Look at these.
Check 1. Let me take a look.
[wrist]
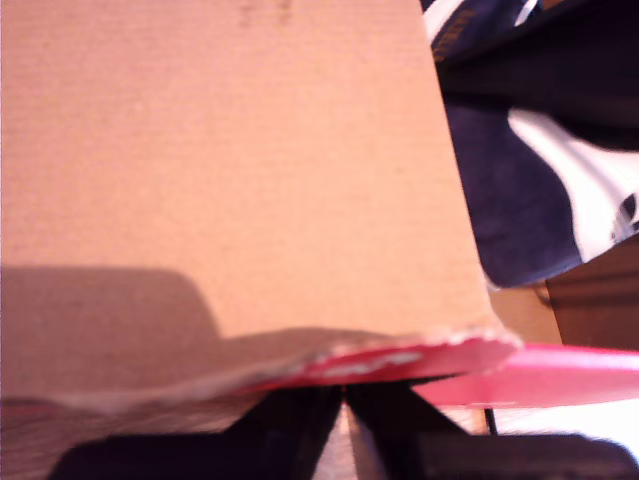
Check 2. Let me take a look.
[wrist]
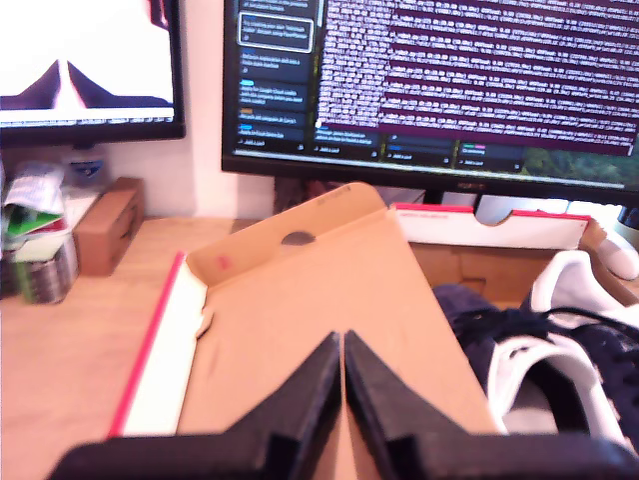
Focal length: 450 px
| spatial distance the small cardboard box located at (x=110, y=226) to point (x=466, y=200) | 40.6 centimetres |
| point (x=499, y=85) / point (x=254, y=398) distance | 38.1 centimetres |
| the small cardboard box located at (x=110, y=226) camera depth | 46.4 centimetres |
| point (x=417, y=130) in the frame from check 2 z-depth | 47.3 centimetres |
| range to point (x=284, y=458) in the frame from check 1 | 6.3 centimetres |
